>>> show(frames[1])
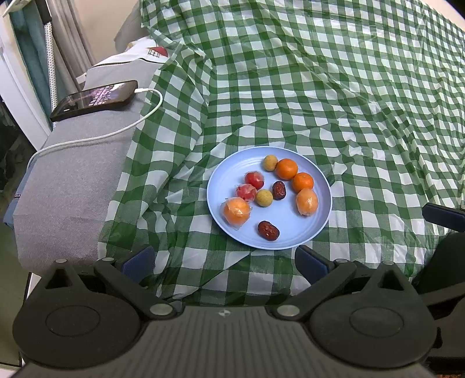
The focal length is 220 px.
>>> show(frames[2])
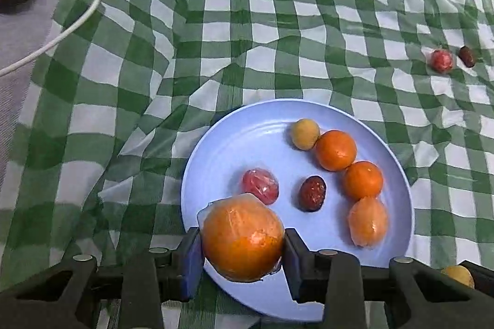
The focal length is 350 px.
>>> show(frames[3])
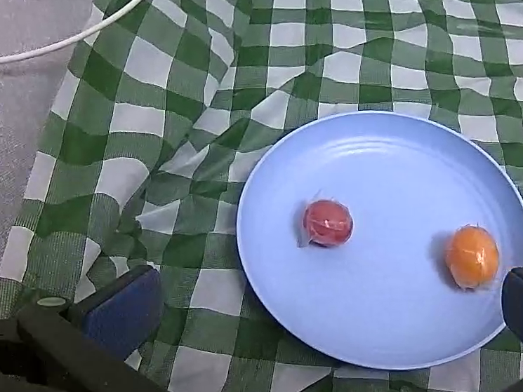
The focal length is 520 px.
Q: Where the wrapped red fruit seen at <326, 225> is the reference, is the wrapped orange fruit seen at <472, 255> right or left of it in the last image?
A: Right.
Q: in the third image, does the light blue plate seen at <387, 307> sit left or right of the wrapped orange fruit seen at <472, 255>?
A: Left.
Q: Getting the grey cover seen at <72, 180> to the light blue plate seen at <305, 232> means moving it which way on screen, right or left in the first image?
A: Right.
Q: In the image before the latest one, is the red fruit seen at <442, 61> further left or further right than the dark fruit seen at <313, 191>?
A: Right.
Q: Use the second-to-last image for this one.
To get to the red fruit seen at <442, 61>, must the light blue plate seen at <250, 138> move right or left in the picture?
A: Right.
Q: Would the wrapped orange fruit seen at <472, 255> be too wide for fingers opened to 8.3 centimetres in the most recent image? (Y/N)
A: N.
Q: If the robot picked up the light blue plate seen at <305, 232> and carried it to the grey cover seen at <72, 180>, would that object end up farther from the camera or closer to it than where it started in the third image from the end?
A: Closer.
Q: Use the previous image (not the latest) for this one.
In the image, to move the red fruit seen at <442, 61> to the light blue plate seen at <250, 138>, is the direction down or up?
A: Down.
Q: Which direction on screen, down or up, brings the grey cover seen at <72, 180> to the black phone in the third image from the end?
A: Up.
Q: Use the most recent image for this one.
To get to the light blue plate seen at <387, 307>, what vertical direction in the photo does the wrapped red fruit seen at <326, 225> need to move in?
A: Down.
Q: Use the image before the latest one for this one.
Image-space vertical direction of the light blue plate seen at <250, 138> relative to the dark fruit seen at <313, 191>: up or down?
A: Up.
